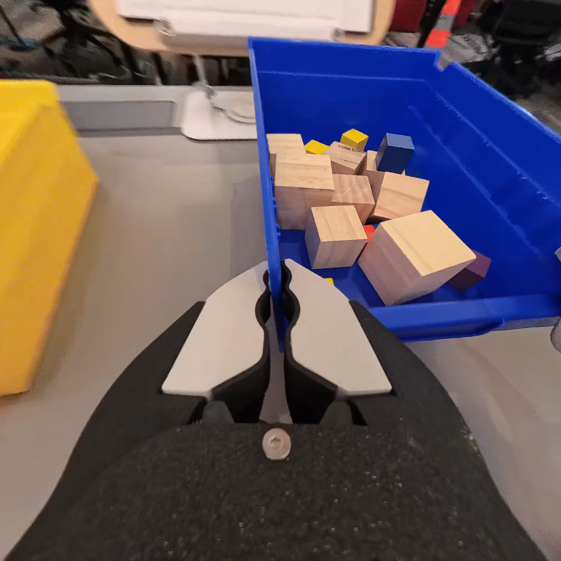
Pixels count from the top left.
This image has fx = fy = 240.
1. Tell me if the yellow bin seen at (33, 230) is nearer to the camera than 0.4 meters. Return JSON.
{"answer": true}
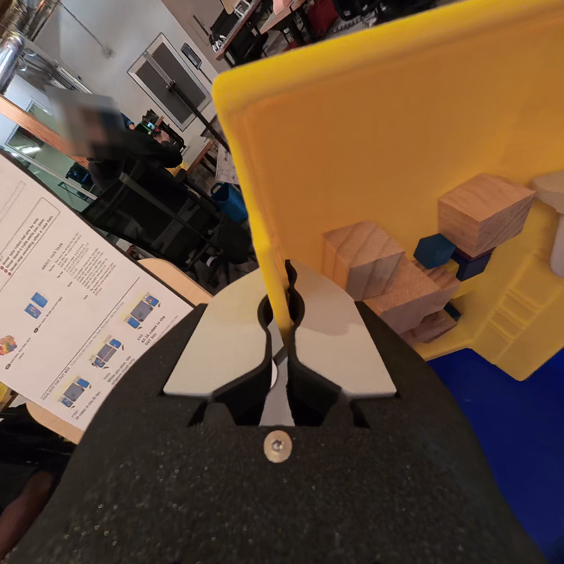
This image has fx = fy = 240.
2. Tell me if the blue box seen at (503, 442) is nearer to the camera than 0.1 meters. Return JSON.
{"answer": false}
